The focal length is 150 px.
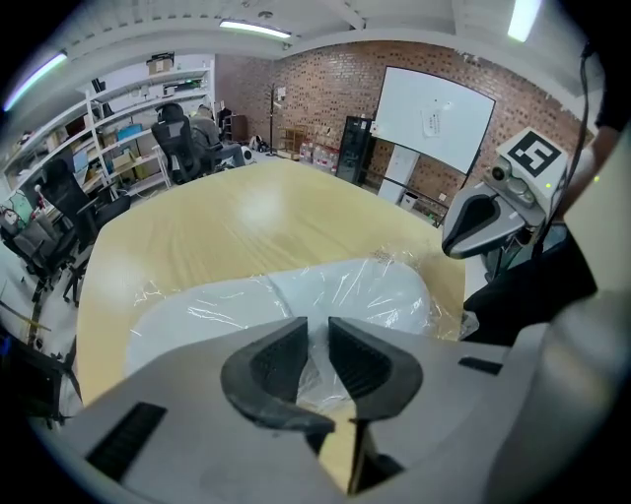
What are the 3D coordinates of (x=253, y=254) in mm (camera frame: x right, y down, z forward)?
(-78, 9, 176)

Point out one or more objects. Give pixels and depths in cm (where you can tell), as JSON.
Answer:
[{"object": "shoe", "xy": [246, 305], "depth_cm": 12.4}, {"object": "bag", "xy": [394, 264]}]

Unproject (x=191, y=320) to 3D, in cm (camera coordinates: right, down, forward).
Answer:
(-11.5, 6.8, 10.6)

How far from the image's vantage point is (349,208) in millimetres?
280

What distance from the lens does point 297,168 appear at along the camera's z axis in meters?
0.419

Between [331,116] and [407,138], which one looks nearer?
[407,138]

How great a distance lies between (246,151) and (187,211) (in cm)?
269.5

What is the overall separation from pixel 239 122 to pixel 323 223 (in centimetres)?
559.9

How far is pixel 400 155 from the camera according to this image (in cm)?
160.3

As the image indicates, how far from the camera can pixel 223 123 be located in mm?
3858

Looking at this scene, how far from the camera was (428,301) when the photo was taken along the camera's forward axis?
14.2 centimetres

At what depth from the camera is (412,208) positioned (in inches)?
80.48

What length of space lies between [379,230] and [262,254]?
185mm

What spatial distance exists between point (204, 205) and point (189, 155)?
1562 millimetres

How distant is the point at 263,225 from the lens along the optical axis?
0.216m

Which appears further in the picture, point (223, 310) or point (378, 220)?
point (378, 220)

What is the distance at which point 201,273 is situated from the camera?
0.147 metres

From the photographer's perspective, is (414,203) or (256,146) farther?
(256,146)
